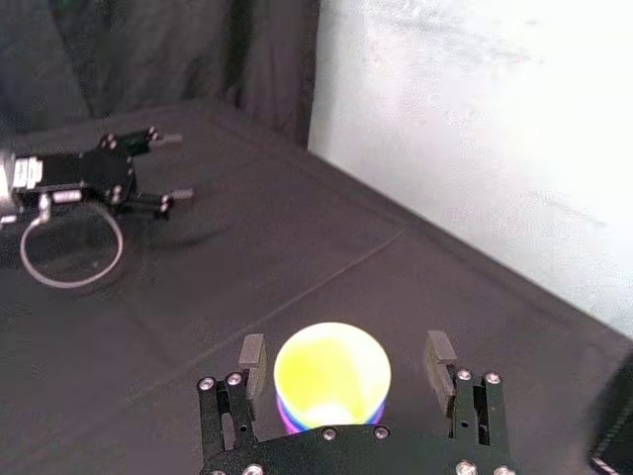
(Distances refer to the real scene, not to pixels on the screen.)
Straight-line distance, the spot at pixel (374, 399) to the spot at pixel (27, 405): 0.277 m.
The spot at pixel (374, 399) is at a depth of 0.215 m.
The front-to-back separation from the spot at pixel (27, 405) back to the spot at pixel (54, 195) is 0.047 m.
